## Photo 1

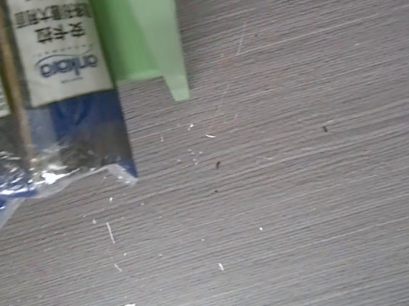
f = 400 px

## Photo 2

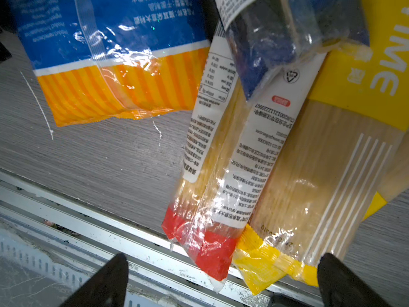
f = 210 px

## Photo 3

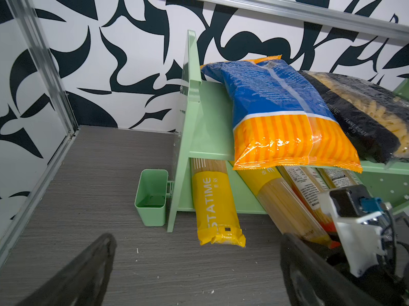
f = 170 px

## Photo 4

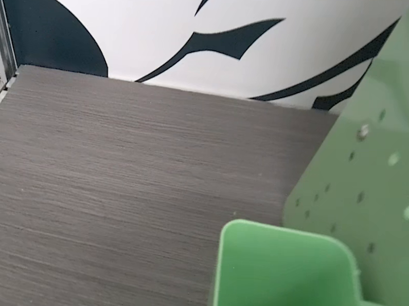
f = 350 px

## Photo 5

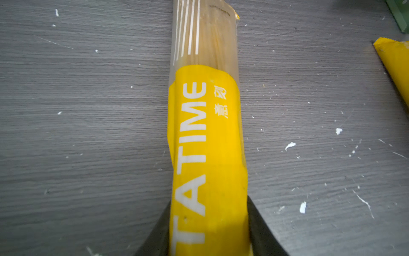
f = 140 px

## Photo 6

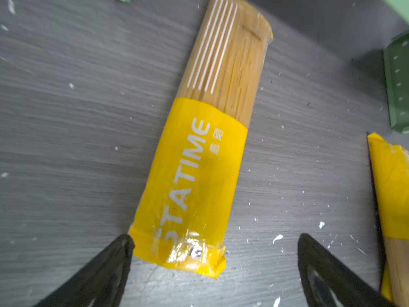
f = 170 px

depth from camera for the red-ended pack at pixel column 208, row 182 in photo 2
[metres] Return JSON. {"estimate_m": 0.159}
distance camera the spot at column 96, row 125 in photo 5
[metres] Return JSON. {"estimate_m": 0.140}
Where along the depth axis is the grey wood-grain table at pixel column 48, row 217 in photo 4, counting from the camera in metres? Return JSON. {"estimate_m": 0.285}
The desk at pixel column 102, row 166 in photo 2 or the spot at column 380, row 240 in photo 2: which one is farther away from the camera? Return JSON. {"estimate": "desk at pixel column 102, row 166 in photo 2"}
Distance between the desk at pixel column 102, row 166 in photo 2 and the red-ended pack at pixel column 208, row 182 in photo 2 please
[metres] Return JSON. {"estimate_m": 0.154}
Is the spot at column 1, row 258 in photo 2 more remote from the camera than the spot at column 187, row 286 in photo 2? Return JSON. {"estimate": true}
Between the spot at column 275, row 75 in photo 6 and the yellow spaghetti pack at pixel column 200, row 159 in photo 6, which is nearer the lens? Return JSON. {"estimate": "yellow spaghetti pack at pixel column 200, row 159 in photo 6"}
